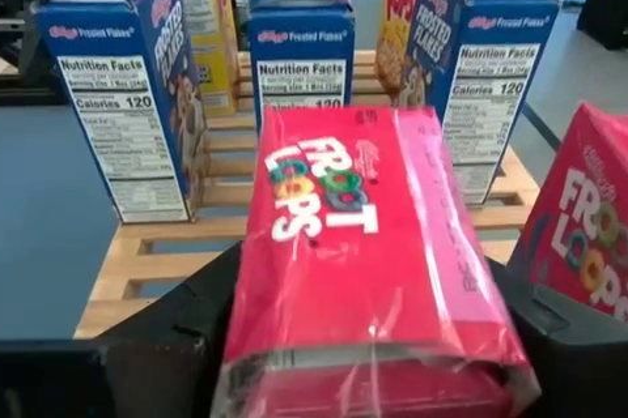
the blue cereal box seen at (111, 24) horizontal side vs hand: Left
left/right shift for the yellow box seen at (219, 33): 7.2 cm to the left
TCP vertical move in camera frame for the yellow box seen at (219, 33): Up
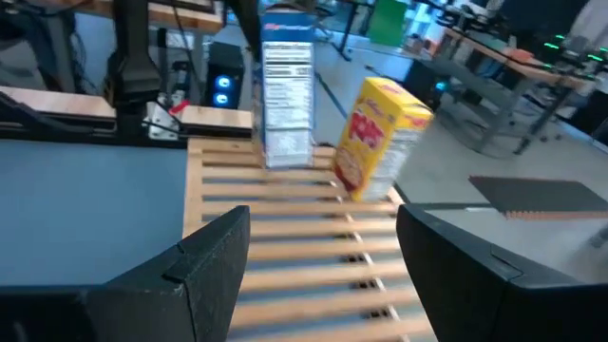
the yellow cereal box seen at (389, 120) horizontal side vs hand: Right
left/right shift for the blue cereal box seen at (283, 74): 2.6 cm to the left
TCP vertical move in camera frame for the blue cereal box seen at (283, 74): Up
